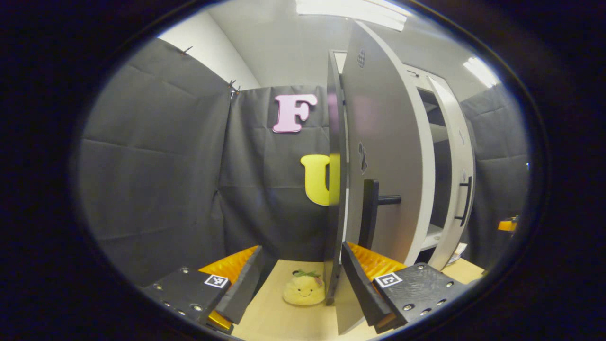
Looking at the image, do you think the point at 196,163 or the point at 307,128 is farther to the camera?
the point at 307,128

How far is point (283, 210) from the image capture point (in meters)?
0.876

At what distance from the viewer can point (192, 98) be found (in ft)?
1.938

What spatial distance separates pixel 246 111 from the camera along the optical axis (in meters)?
0.963

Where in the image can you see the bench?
(284, 317)

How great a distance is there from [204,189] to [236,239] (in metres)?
0.438

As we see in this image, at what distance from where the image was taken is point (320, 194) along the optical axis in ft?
2.819

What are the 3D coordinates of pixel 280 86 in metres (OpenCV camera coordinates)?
(-0.176, -0.739, 0.982)

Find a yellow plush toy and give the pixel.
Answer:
(304, 290)

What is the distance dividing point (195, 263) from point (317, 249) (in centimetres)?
75.5

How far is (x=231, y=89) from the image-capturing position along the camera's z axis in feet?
3.143

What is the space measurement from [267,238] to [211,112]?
999 millimetres

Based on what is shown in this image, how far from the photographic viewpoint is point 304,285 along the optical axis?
0.473 m

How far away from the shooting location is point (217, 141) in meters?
0.866

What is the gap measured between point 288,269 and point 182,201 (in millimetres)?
789

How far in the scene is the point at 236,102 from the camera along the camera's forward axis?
968 millimetres

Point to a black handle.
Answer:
(371, 213)

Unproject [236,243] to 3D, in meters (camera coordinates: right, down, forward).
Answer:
(-0.460, 0.555, 0.850)
